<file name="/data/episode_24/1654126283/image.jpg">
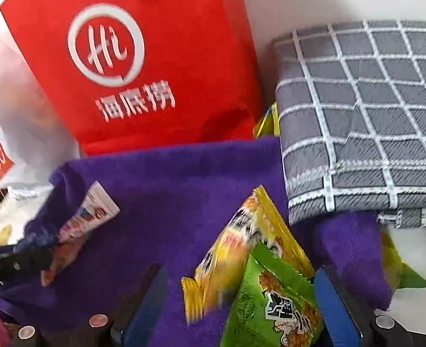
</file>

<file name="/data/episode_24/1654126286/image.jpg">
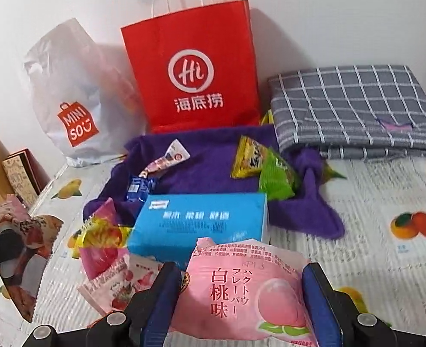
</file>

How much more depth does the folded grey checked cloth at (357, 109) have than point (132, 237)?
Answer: 15.2 cm
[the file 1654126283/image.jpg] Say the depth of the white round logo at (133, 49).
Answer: 20.7 cm
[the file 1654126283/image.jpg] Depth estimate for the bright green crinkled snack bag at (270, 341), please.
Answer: 10.3 cm
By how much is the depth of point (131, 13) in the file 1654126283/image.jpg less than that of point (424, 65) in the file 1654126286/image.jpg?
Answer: 26.2 cm
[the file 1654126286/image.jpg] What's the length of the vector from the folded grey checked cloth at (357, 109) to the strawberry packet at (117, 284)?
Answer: 48.7 cm
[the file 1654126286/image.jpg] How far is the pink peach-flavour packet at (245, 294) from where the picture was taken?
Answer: 9.5 cm
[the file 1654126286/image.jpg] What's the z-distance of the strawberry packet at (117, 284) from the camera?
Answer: 27.5 cm
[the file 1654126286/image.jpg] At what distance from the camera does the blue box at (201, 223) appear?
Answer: 28.0 cm
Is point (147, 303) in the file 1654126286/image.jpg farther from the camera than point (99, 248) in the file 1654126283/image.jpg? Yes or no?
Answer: no
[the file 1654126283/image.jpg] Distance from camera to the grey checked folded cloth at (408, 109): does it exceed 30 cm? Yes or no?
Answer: no
